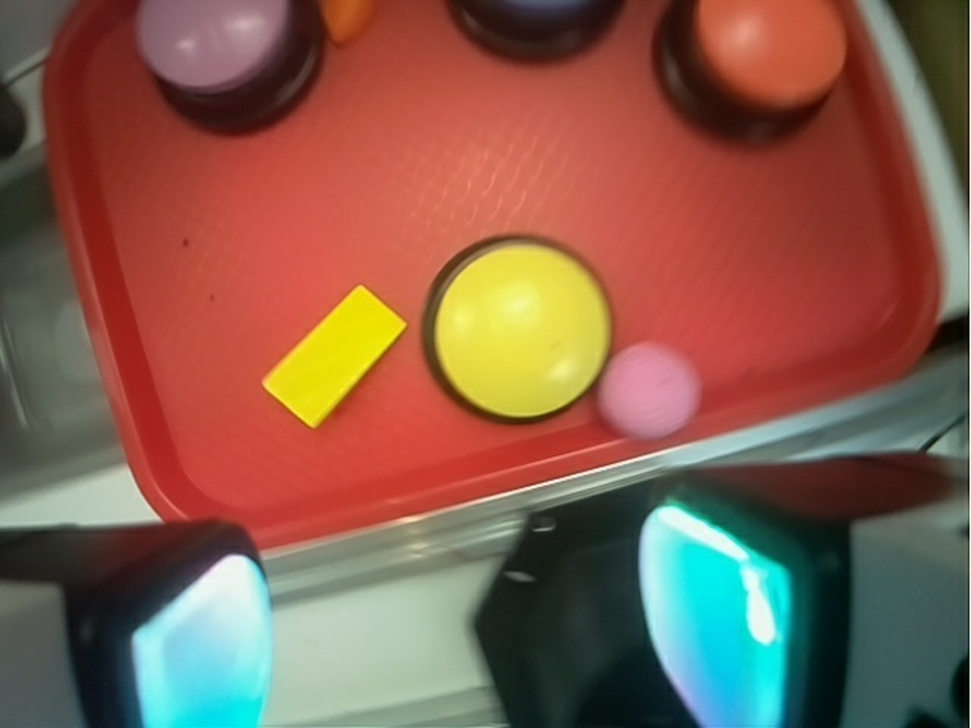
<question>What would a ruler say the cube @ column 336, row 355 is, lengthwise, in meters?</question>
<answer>I'd say 0.064 m.</answer>
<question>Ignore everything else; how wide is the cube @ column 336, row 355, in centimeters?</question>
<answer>Something like 3.1 cm.</answer>
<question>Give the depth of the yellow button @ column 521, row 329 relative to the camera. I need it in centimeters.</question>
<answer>I'd say 20.4 cm.</answer>
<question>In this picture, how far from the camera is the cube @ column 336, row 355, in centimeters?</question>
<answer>Close to 22.6 cm.</answer>
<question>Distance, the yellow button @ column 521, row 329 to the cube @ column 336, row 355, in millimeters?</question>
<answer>About 84 mm apart.</answer>
